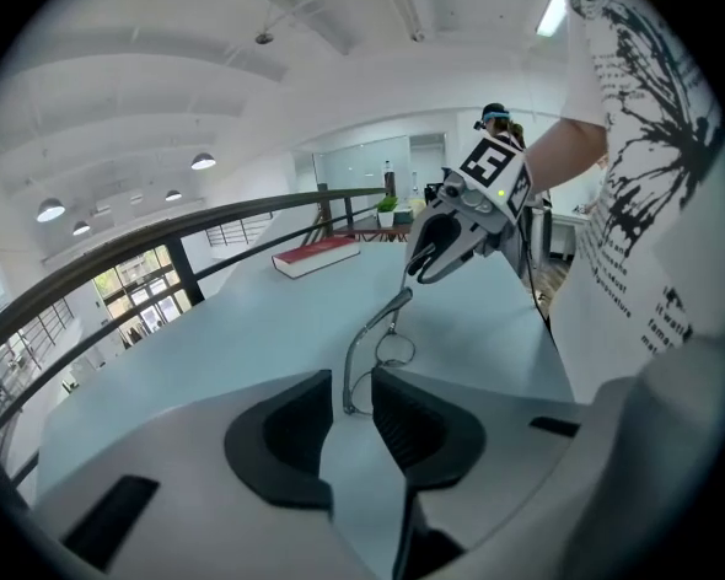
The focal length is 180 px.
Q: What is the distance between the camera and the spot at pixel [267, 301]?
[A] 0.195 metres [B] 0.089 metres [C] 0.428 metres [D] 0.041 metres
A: [C] 0.428 metres
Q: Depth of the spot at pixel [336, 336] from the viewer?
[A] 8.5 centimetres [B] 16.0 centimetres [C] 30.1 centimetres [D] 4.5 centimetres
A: [C] 30.1 centimetres
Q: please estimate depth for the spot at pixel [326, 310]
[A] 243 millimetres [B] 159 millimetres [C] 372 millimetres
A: [C] 372 millimetres
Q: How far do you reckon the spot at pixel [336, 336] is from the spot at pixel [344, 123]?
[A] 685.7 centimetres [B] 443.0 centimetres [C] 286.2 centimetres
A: [B] 443.0 centimetres
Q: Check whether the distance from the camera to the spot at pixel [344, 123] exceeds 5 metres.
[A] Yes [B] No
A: [B] No
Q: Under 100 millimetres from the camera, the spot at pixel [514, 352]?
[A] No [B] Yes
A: [A] No
